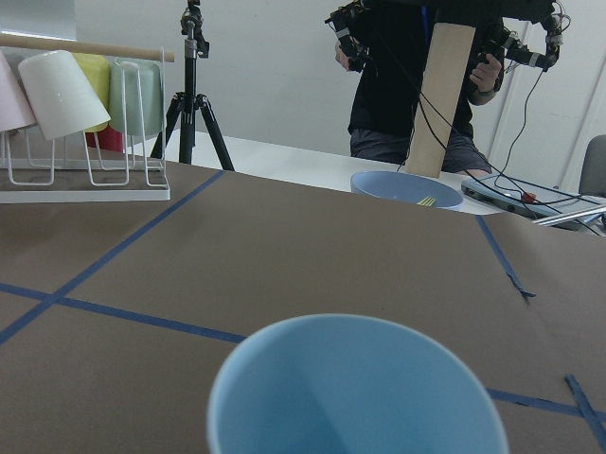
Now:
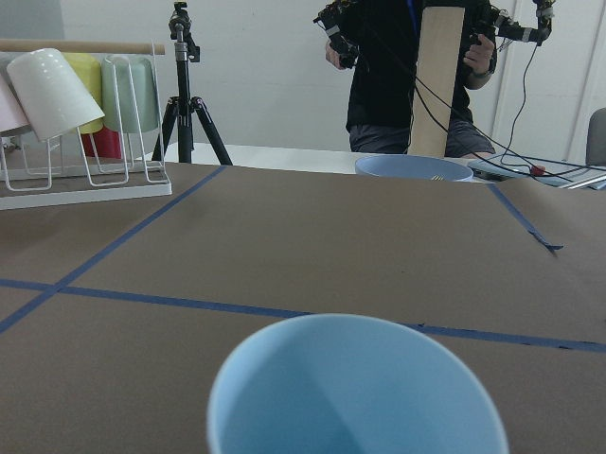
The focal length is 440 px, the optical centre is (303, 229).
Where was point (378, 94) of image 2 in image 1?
[382, 100]
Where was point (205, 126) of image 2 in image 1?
[208, 123]
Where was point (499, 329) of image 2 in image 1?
hidden
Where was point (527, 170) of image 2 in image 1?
[519, 196]
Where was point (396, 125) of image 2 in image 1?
[397, 133]
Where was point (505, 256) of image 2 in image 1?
[481, 300]
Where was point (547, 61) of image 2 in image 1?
[553, 80]
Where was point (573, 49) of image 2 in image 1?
[579, 72]
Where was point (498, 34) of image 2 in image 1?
[506, 56]
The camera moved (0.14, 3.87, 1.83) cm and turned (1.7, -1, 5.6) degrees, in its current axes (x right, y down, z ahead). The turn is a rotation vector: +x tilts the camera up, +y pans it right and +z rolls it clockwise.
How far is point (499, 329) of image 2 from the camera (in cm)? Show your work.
Match in image 1: hidden, so can't triangulate
Estimated depth: about 29.4 cm
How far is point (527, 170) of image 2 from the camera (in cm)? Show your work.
Match in image 1: (519, 196)
Lens distortion: small
Corrected for the turn = (519, 196) rotated by (-1.7, 1, -5.6) degrees = (524, 187)
Disparity in y = 187 - 170 = 17 px
Pixels from centre = 187 - 229 = -42 px
Depth = (focal length * move down - pixels from centre * move ahead) / disparity = (440 * 3.87 - (-42) * 1.83) / 17 = (1702.8 - (-76.86)) / 17 = 1779.66 / 17 = 104.7 cm
